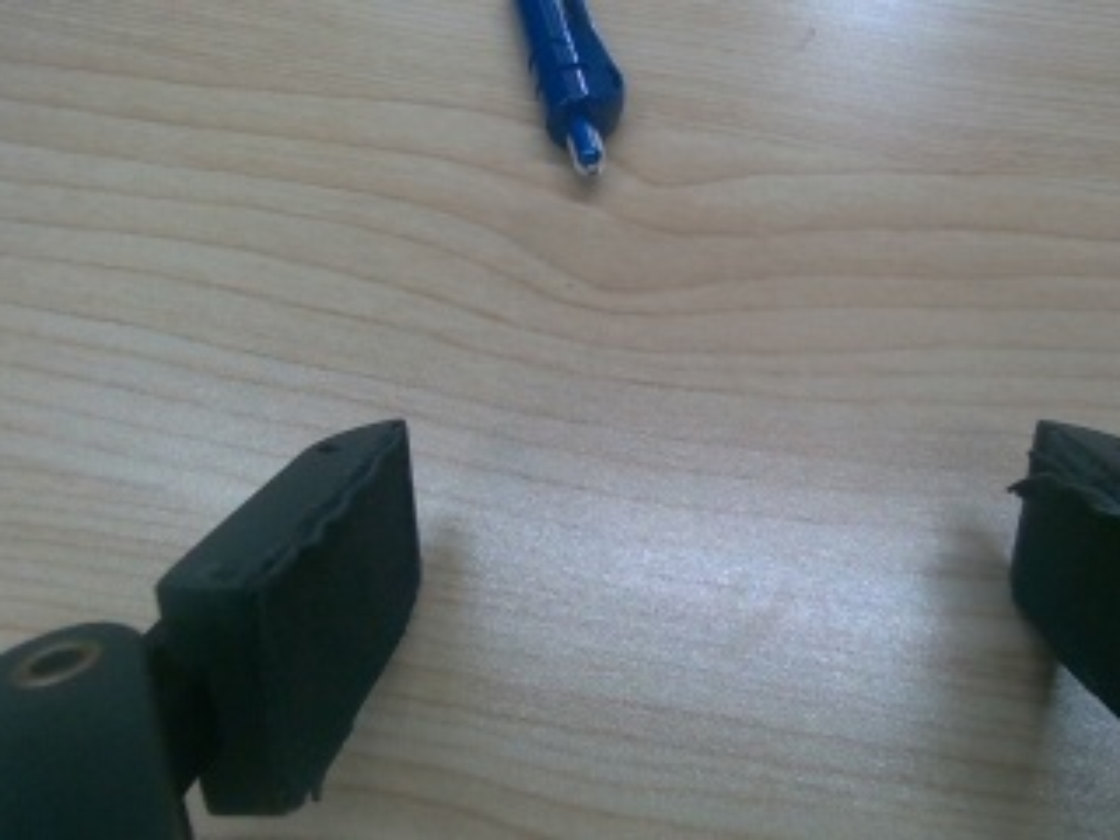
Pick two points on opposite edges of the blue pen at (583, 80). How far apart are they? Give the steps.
True span ≈ 1.5 cm
Endpoints: (541, 92), (618, 71)
Apparent span = √((618 − 541)² + (92 − 71)²) = 80 px
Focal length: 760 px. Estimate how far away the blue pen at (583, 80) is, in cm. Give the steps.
Depth = focal length × true span ÷ apparent span = 760 × 1.5 ÷ 80 = 14.2 cm
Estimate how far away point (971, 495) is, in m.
0.110
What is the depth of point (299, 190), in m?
0.138
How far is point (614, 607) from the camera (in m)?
0.102
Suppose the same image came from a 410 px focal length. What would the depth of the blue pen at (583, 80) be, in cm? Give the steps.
Depth = focal length × true span ÷ apparent span = 410 × 1.5 ÷ 80 = 7.7 cm
